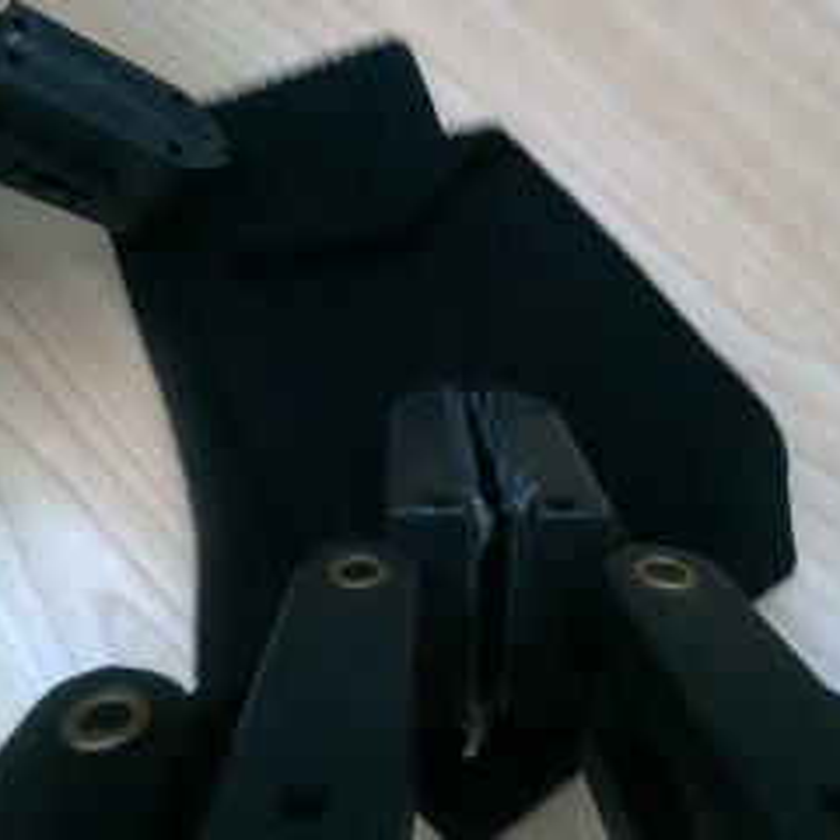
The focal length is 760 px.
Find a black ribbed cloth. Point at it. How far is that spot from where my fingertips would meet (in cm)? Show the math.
Where the fingertips would meet: at (451, 463), depth ≈ 11.2 cm
Black ribbed cloth: at (379, 267), depth ≈ 14.7 cm
Forward = object depth - fingertip depth = 14.7 - 11.2 = 3.5 cm
Right of the fingertips ≈ -1.1 cm
Down from the fingertips ≈ -3.6 cm
Total distance = sqrt(forward^2 + right^2 + down^2) = sqrt(3.5^2 + (-1.1)^2 + (-3.6)^2) = 5.1 cm
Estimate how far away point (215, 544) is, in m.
0.133
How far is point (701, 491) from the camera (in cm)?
11.8
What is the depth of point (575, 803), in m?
0.099
